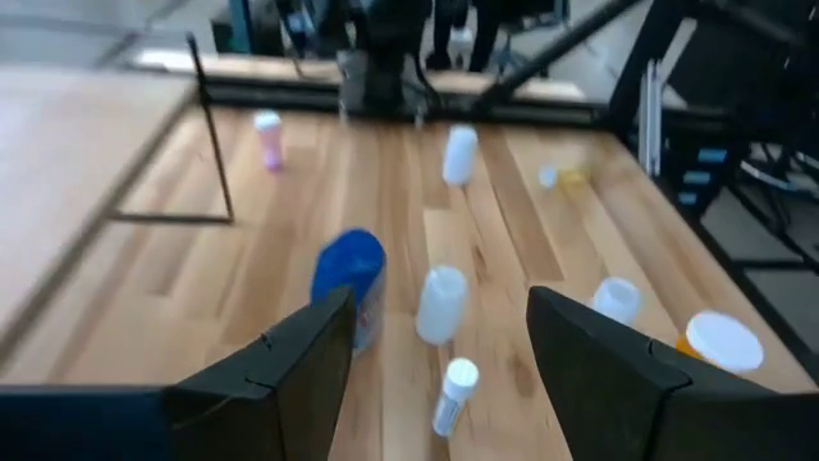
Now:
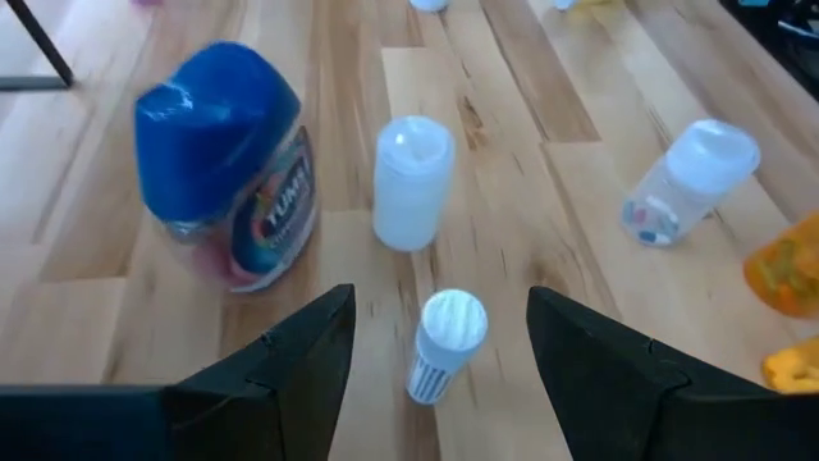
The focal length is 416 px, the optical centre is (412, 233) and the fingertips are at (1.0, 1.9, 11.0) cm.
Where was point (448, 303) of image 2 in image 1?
[462, 366]
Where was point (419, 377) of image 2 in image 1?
[440, 414]
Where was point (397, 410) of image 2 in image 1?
[426, 445]
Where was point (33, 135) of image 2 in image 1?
[211, 252]
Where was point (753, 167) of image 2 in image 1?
[638, 307]
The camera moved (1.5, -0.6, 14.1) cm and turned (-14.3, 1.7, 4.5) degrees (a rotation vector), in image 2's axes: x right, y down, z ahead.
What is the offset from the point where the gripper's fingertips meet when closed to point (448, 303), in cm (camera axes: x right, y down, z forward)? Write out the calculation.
In image 1: (462, 366)
Lens distortion: small
Without the rotation = (462, 366) rotated by (14.3, -1.7, -4.5) degrees = (453, 254)
Shift in y = 254 - 303 = -49 px
Pixels from centre = 254 - 233 = 21 px
Depth = (focal length · move down - pixels from centre · move ahead) / shift = (416 · (-0.6) - 21 · 14.1) / (-49) = (-249.6 - 296.1) / (-49) = -545.7 / (-49) = 11.1 cm
Right of the camera = (x - centre x) · depth / focal length = (448 - 412) · 11.1 / 416 = 1.0 cm
Down from the camera = (y - centre y) · depth / focal length = (303 - 233) · 11.1 / 416 = 1.9 cm
Offset = (right, down, depth) - fingertips = (1.0, 1.9, 11.1) - (1.0, 1.9, 11.0) = (0.0, 0.0, 0.1) cm
Between the fingers? yes
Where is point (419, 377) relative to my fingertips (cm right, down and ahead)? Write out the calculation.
In image 1: (440, 414)
Lens distortion: small
Without the rotation = (440, 414) rotated by (14.3, -1.7, -4.5) degrees = (435, 298)
Shift in y = 298 - 377 = -79 px
Pixels from centre = 298 - 233 = 65 px
Depth = (focal length · move down - pixels from centre · move ahead) / shift = (416 · (-0.6) - 65 · 14.1) / (-79) = (-249.6 - 916.5) / (-79) = -1166.1 / (-79) = 14.8 cm
Right of the camera = (x - centre x) · depth / focal length = (419 - 412) · 14.8 / 416 = 0.2 cm
Down from the camera = (y - centre y) · depth / focal length = (377 - 233) · 14.8 / 416 = 5.1 cm
Offset = (right, down, depth) - fingertips = (0.2, 5.1, 14.8) - (1.0, 1.9, 11.0) = (-0.8, 3.2, 3.8) cm
Between the fingers? no
